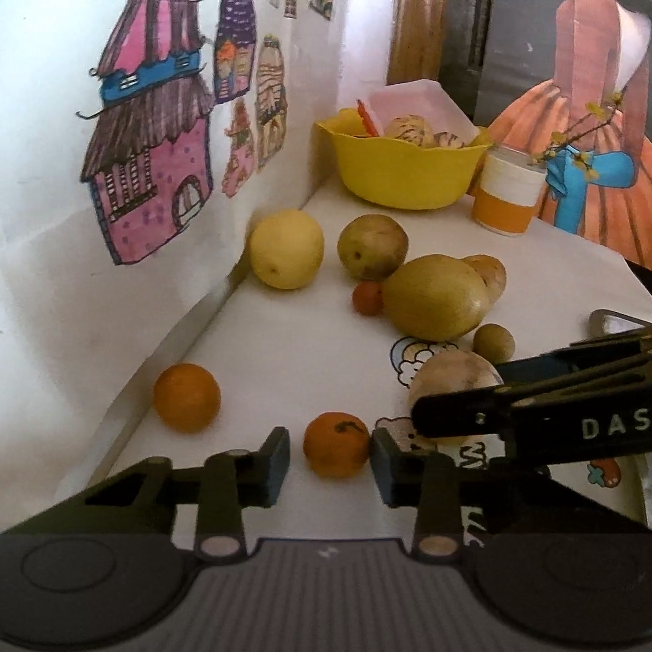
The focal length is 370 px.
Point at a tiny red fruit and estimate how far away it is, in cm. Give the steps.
Location: (367, 299)
Edges: (367, 281), (367, 316)
Span in the image = 316 − 281 = 35 px
Real span ≈ 2.4 cm
Distance = focal length × real span / span in the image = 370 × 2.4 / 35 = 25.4 cm
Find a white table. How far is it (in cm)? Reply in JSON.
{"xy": [301, 351], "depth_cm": 22.2}
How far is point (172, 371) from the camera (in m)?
0.162
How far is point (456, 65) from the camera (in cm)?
54.4
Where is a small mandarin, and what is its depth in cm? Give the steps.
Location: (336, 444)
Edges: (332, 479), (339, 412)
Span in the image = √((339 − 332)² + (479 − 412)²) = 67 px
Real span ≈ 2.9 cm
Distance = focal length × real span / span in the image = 370 × 2.9 / 67 = 16.0 cm
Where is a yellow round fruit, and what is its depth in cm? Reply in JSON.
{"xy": [286, 249], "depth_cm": 24.2}
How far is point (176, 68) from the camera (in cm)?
11.0
